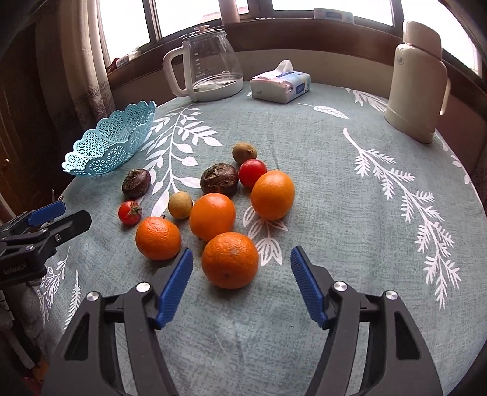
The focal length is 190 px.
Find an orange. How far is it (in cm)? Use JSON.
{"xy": [230, 256], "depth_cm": 11.3}
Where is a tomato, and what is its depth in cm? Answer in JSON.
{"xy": [251, 169], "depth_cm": 18.3}
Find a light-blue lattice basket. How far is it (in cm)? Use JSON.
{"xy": [117, 150], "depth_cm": 21.9}
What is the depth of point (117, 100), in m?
0.794
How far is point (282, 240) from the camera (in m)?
0.151
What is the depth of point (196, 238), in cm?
16.4
